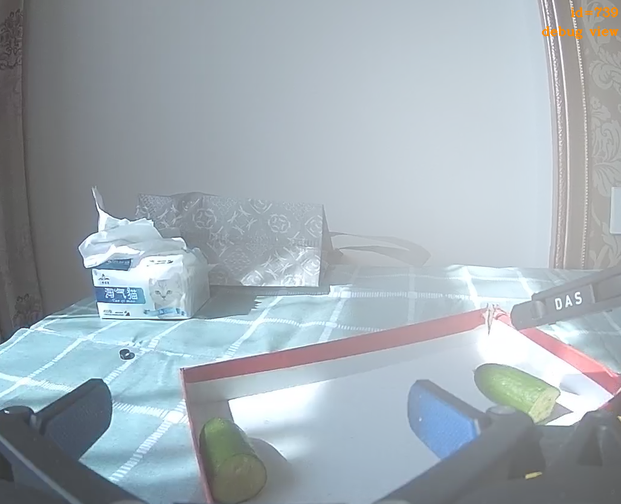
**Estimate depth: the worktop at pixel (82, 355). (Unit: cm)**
43

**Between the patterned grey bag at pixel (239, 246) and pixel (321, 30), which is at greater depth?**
pixel (321, 30)

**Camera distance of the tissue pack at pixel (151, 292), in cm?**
53

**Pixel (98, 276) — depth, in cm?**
53

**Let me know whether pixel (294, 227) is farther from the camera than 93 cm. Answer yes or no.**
no

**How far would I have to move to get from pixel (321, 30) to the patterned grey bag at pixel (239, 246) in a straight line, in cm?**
51

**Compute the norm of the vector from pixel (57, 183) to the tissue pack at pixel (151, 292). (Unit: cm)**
73

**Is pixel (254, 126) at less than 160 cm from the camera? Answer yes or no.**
yes

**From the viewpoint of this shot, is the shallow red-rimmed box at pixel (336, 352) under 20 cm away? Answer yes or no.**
no

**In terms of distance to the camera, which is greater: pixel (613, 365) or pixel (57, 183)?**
pixel (57, 183)

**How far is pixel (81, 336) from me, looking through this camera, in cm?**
48

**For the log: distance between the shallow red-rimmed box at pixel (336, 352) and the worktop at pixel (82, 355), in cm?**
27

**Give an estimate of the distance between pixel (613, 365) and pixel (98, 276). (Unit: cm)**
61

